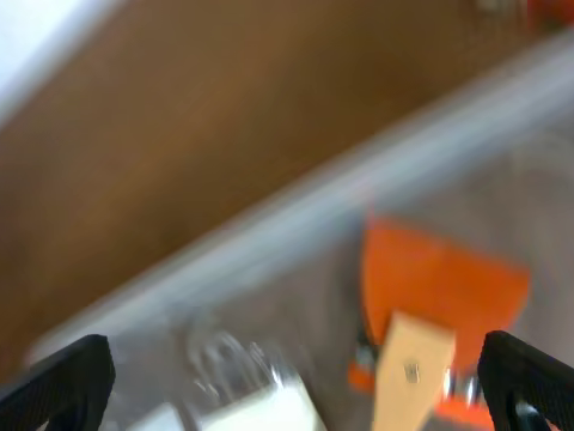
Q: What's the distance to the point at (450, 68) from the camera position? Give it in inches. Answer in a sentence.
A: The camera's distance to the point at (450, 68) comes out to 9.5 inches.
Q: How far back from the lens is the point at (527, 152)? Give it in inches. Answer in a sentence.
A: The picture puts the point at (527, 152) at a depth of 8.9 inches.
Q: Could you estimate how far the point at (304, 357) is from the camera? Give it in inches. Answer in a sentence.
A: The point at (304, 357) has a depth from the camera of 9.9 inches.
